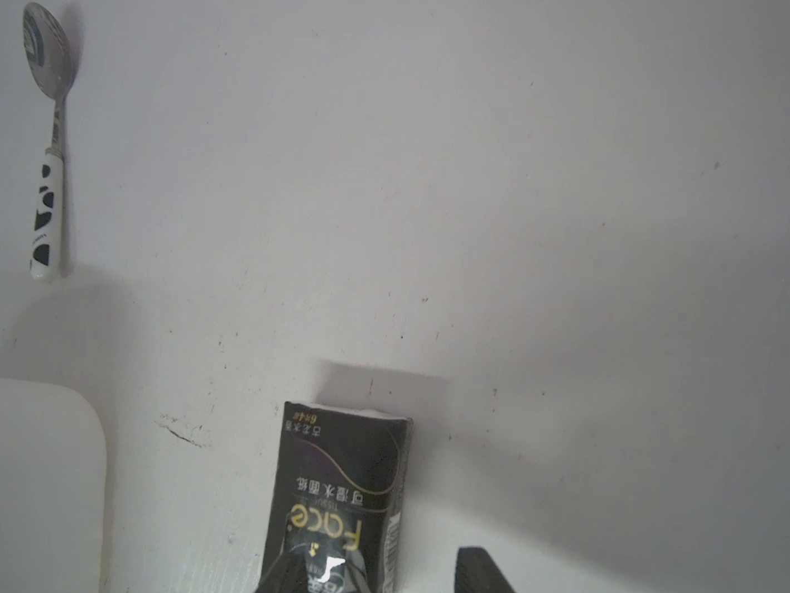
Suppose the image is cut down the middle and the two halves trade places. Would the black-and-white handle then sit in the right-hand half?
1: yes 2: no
1: yes
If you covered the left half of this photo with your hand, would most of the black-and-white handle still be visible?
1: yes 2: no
2: no
